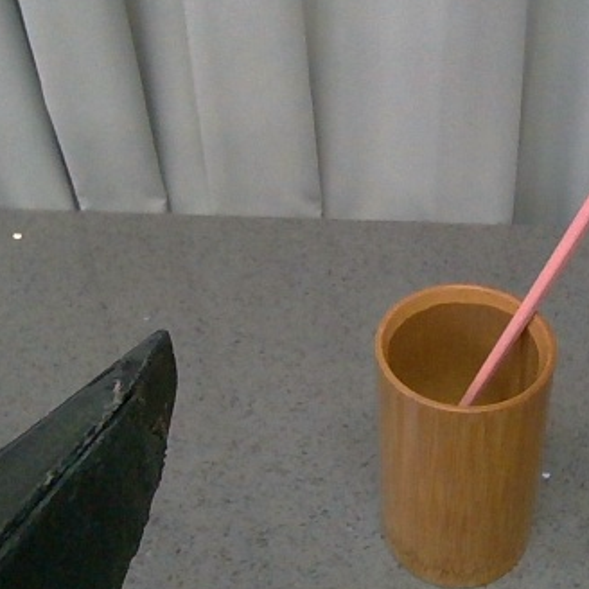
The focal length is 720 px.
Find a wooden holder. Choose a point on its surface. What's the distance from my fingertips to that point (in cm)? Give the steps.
Where the fingertips would meet: pixel (451, 350), depth: about 10.0 cm
Wooden holder: pixel (460, 467), depth: about 29.9 cm
Ahead = object depth - fingertip depth = 29.9 - 10.0 = 19.9 cm
Right of the fingertips: about 1.9 cm
Down from the fingertips: about 9.4 cm
Total distance = sqrt(ahead^2 + right^2 + down^2) = sqrt(19.9^2 + 1.9^2 + 9.4^2) = 22.1 cm
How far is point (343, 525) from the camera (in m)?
0.379
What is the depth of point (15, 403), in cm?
45.2
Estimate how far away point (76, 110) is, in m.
0.579
